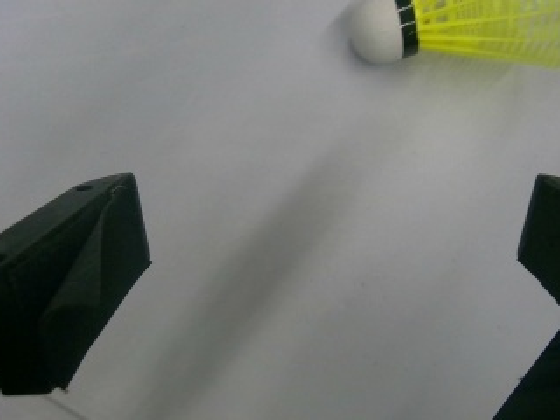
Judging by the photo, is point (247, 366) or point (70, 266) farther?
point (247, 366)

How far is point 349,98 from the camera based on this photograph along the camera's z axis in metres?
0.17

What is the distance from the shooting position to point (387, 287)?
0.17 m

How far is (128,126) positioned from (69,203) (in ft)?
0.30

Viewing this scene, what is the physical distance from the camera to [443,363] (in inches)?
6.96

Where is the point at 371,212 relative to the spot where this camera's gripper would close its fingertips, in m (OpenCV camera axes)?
(0.026, 0.006, 0.062)

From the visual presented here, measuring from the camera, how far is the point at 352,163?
167 millimetres

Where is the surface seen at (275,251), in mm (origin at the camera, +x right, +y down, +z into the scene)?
(-1, 18, 166)

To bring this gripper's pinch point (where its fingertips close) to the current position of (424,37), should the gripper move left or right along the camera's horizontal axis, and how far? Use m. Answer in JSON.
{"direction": "right", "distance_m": 0.040}

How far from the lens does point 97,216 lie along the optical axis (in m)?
0.07

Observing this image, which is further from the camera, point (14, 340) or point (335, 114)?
point (335, 114)

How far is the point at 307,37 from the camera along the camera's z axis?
16.2 centimetres

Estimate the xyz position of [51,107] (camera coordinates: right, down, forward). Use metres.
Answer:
(-0.088, -0.040, 0.155)

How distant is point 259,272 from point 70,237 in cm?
10.6

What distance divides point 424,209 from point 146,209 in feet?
0.40

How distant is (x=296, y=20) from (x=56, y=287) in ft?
0.46

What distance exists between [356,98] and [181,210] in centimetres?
8.9

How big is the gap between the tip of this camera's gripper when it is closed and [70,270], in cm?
6.6

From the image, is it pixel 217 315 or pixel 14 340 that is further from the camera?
pixel 217 315

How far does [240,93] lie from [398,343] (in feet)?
0.44

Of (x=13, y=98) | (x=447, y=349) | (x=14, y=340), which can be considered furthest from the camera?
(x=447, y=349)

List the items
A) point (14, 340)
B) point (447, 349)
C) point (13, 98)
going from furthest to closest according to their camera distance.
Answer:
1. point (447, 349)
2. point (13, 98)
3. point (14, 340)

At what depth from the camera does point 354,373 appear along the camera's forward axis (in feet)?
0.57

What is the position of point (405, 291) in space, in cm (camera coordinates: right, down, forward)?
(5.9, 3.8, 17.3)

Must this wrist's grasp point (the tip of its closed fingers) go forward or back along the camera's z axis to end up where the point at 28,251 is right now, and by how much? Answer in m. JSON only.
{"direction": "back", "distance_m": 0.048}

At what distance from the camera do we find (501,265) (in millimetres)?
176

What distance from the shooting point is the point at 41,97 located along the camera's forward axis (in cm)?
15.5
